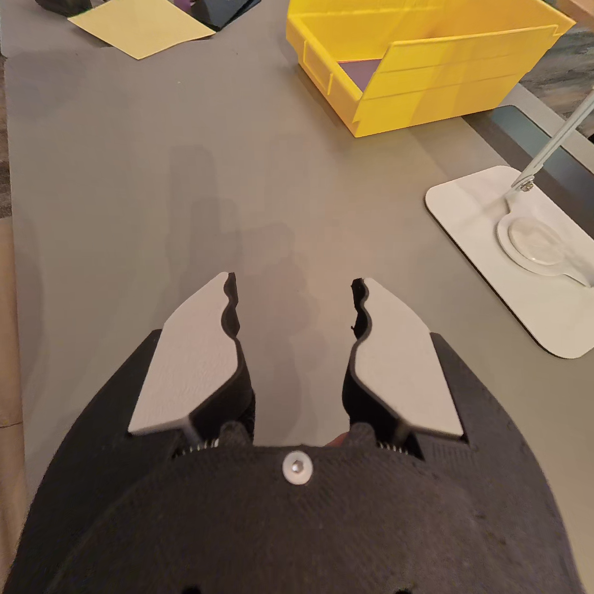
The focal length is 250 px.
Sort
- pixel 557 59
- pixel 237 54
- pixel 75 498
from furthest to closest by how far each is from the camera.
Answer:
pixel 557 59, pixel 237 54, pixel 75 498

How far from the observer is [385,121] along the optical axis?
0.323 metres

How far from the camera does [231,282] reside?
0.396 feet

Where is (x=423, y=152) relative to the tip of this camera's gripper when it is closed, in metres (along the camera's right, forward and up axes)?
(0.170, 0.195, 0.185)

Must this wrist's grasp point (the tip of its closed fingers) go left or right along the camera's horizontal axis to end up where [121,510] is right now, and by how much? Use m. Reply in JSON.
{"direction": "left", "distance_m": 0.031}

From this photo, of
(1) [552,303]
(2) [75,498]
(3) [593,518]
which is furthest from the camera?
(1) [552,303]

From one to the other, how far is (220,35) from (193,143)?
27.0 centimetres

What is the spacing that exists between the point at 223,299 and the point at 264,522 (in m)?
0.075

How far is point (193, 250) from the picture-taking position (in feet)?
0.790

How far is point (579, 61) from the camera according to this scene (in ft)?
7.056

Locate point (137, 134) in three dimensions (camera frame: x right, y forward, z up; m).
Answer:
(-0.188, 0.294, 0.191)

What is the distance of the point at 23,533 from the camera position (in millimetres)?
44

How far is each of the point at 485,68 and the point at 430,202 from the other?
7.41 inches

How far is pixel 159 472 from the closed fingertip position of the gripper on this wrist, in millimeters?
108

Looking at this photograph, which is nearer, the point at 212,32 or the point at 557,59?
the point at 212,32

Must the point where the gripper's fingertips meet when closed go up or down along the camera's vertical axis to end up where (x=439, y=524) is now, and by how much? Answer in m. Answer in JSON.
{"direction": "down", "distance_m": 0.049}

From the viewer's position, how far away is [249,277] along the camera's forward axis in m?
0.236

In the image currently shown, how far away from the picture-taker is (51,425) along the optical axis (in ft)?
0.569

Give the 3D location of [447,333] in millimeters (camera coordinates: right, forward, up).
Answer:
(141, 234, -34)

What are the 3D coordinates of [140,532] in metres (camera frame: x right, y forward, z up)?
(-0.026, 0.041, -0.039)

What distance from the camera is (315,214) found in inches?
10.83

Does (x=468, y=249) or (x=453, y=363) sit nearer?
(x=453, y=363)

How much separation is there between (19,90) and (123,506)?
1.617 feet

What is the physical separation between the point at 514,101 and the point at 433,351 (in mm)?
578

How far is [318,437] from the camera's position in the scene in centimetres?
18.9

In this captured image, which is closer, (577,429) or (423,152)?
(577,429)

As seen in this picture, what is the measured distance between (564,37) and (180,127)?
3971mm
